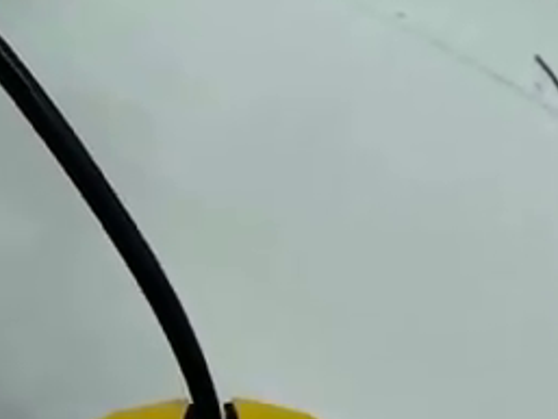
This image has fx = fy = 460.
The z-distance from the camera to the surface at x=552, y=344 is 11 in.
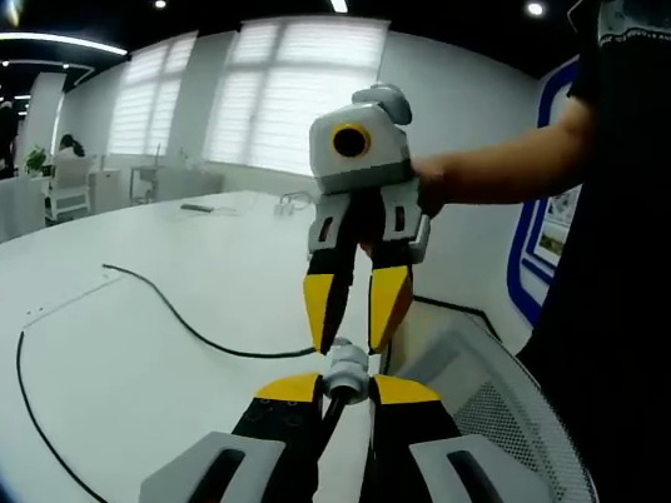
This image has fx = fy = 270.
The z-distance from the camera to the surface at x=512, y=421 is 6 in.
